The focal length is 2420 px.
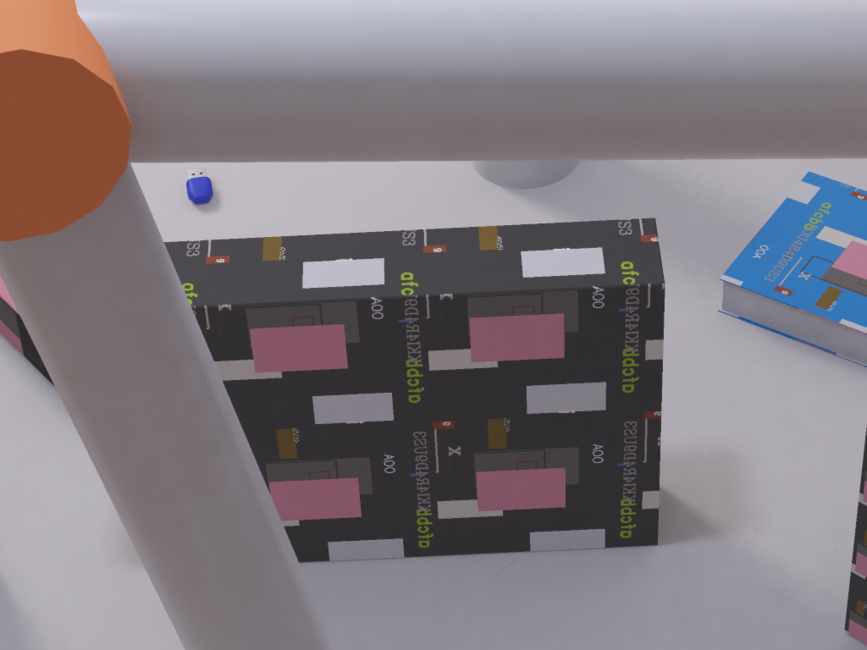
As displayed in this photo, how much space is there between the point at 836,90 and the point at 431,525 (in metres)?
0.531

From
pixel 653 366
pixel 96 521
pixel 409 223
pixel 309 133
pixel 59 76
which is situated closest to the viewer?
pixel 59 76

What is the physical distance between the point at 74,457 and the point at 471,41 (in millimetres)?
657

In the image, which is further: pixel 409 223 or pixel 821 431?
pixel 409 223

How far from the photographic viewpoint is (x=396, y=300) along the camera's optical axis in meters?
1.219

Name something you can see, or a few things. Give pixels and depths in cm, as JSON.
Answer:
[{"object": "plug", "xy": [199, 186], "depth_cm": 158.8}]

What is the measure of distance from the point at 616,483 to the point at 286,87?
0.551 metres

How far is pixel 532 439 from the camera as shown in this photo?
128.8 cm

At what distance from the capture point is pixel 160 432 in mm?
899

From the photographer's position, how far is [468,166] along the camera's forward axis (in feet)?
5.271

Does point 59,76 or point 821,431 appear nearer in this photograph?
point 59,76

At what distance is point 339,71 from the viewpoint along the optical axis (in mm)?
813

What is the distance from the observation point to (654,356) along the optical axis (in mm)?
1250

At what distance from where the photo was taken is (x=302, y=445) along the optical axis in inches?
50.67

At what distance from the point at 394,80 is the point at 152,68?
0.269ft

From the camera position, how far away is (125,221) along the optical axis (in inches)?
33.18

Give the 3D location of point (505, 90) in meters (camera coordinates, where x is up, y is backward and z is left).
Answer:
(0.080, -0.828, -0.025)

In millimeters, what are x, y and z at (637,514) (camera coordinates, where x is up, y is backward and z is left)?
(-104, -1329, -113)
